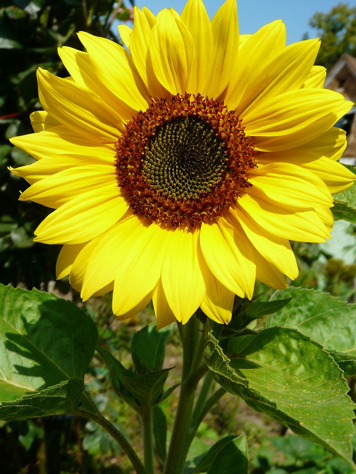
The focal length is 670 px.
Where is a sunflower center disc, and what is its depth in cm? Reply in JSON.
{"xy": [184, 160], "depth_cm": 39.3}
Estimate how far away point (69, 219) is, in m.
0.360
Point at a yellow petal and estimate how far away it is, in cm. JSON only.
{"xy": [63, 144], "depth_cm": 37.2}
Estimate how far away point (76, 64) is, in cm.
36.5
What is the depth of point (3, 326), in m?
0.408
